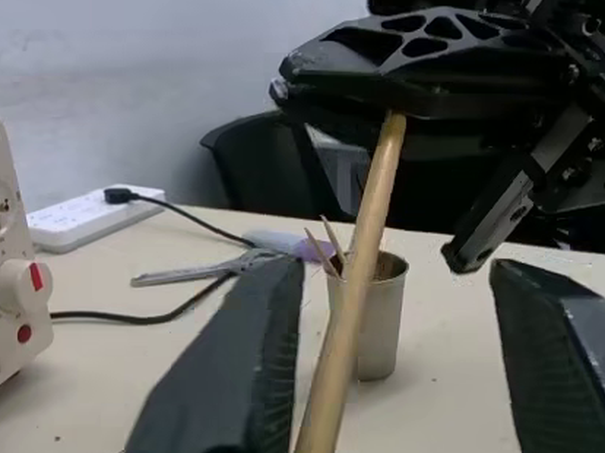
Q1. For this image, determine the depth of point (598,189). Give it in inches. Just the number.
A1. 6.5

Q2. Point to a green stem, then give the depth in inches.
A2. Not in view

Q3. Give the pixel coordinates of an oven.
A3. Not visible

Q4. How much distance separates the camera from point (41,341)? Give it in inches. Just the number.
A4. 16.4

